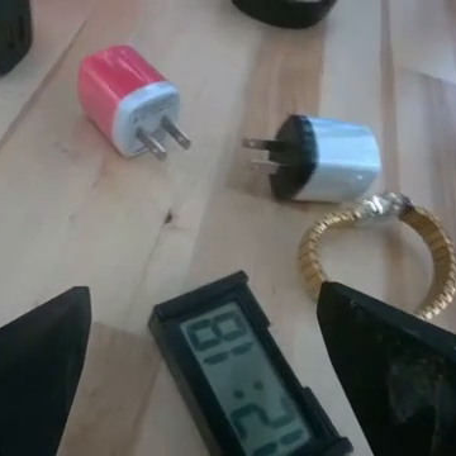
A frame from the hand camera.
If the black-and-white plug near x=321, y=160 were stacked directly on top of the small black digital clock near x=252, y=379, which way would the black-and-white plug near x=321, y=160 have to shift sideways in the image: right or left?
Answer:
left
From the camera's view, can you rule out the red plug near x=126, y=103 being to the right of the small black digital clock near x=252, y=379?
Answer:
yes
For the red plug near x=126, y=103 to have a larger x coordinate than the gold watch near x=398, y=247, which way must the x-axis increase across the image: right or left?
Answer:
left
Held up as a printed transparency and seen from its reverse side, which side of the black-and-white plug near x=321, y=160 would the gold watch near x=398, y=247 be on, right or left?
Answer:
left
